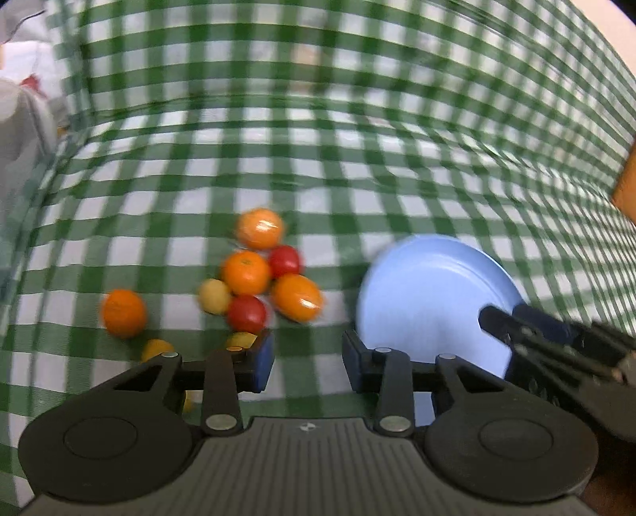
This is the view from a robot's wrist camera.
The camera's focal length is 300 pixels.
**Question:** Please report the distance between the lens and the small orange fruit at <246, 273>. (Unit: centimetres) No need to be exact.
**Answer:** Looks like 23 cm.

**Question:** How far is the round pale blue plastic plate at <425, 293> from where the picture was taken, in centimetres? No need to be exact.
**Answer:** About 26 cm from the camera.

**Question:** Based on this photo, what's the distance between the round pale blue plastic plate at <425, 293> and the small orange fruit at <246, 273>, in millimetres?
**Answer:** Roughly 164 mm in a straight line.

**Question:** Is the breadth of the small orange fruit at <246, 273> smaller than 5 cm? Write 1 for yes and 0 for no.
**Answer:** 1

